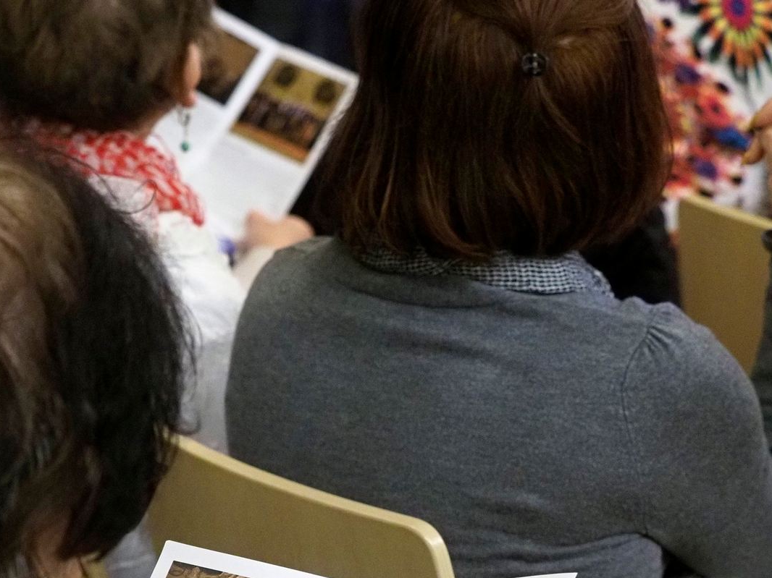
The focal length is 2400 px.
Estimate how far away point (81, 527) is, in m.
1.321
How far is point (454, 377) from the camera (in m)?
1.776
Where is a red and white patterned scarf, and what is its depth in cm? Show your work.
Location: (126, 164)
Opposite edges: (37, 124), (203, 203)
Apparent size = √((203 − 37)² + (203 − 124)²) = 184 px
Physical size ≈ 17.0 cm
Depth = focal length × physical size ÷ apparent size = 2400 × 17.0 ÷ 184 = 221.7 cm
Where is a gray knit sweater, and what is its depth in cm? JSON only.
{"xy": [550, 434], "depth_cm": 174.9}
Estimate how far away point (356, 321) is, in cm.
183.5
